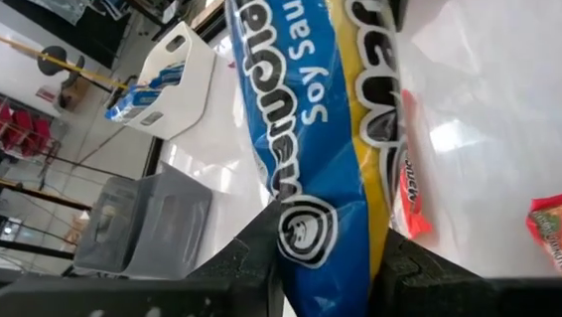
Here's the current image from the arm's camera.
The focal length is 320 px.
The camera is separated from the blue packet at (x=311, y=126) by 0.06 meters.
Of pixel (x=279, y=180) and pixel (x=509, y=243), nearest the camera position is pixel (x=279, y=180).
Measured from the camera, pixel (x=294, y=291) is 0.07 meters away.
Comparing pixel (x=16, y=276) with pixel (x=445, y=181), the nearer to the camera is pixel (x=445, y=181).
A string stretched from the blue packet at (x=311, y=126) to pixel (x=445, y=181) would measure 0.21 meters.
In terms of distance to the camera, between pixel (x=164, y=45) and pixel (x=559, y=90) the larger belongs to pixel (x=164, y=45).
